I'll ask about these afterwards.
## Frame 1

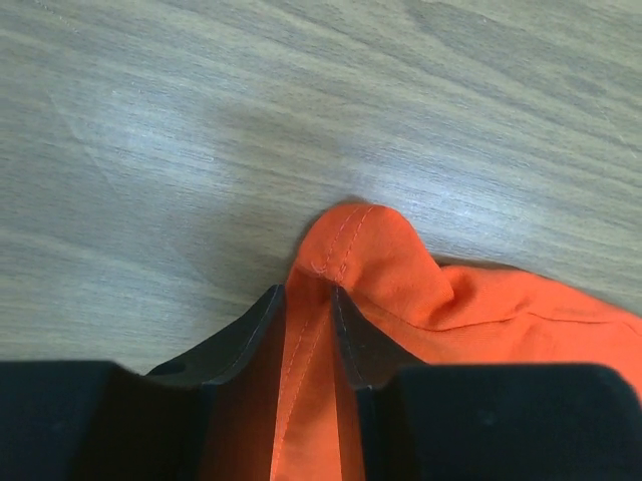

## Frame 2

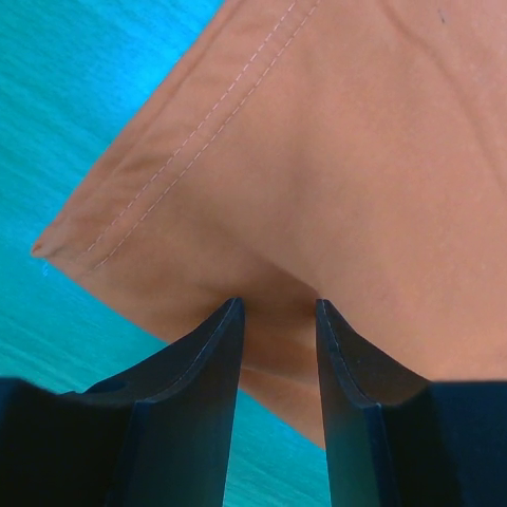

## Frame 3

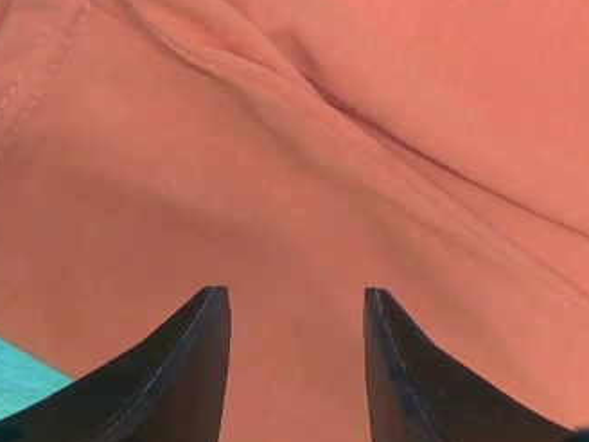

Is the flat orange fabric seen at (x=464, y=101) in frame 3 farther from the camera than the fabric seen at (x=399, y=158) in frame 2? yes
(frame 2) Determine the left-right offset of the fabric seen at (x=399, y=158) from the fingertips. right by 4.4 centimeters
